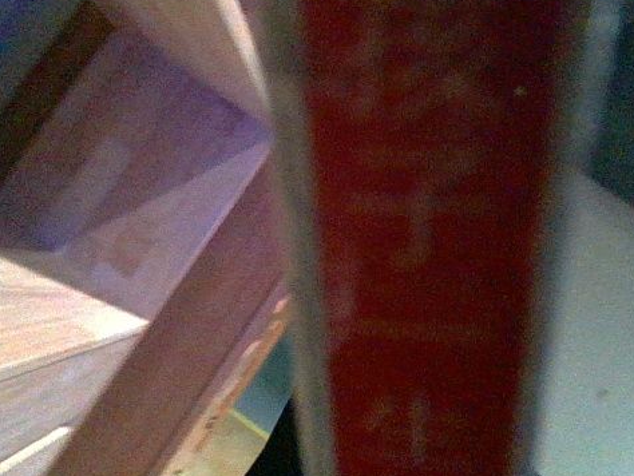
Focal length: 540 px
[request] how far is it the red block at (426, 229) to pixel (490, 145)
(in centimeters)
[reply] My estimate is 1 centimetre.
[request] Along the viewing direction, how far away is the red block at (426, 229)? (in centimeters)
[reply] It's about 6 centimetres away.
[request] What's the distance from my viewpoint to pixel (447, 353)? (in centimeters)
[reply] About 6 centimetres from the camera.
[request] Looking at this photo, what's the depth of pixel (447, 167)? (in centimeters)
[reply] Close to 5 centimetres.
[request] what is distance of pixel (391, 368) to the camera
(in centimeters)
[reply] Somewhere near 6 centimetres.
